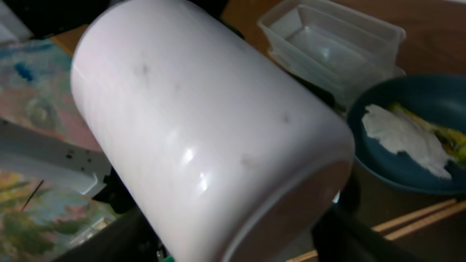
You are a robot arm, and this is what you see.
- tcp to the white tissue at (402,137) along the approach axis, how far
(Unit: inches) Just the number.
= 9.5
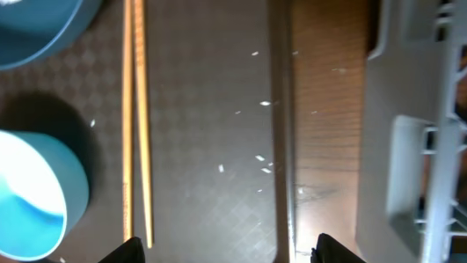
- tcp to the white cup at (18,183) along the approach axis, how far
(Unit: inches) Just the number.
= 7.1
